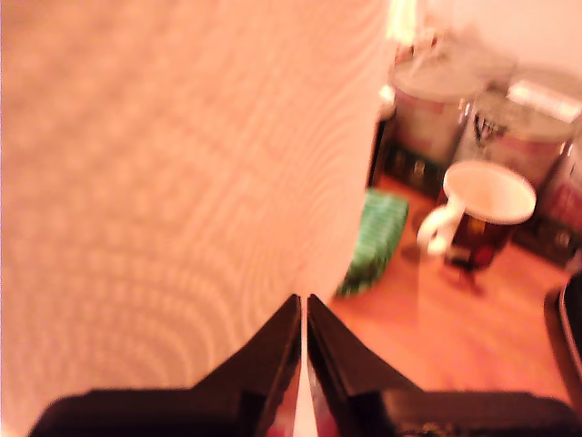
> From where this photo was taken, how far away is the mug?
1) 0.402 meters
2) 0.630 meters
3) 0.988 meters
1
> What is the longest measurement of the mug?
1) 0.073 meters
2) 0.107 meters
2
